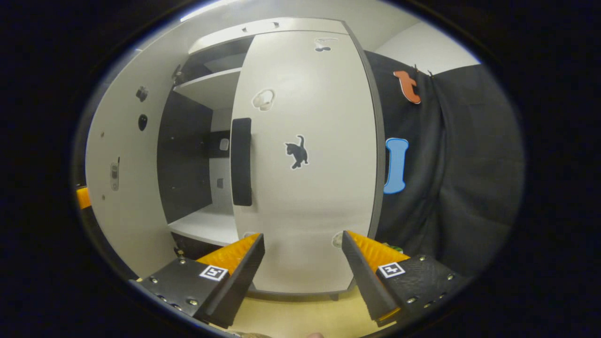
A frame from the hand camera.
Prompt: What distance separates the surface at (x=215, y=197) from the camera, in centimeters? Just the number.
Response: 56

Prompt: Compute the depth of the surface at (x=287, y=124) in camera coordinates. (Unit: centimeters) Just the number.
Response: 24

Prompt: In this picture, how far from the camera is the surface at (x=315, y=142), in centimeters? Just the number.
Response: 24

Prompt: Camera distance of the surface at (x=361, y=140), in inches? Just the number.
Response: 9

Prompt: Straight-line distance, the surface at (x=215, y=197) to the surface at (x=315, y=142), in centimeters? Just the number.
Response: 53

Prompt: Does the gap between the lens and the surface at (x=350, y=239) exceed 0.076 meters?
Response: yes

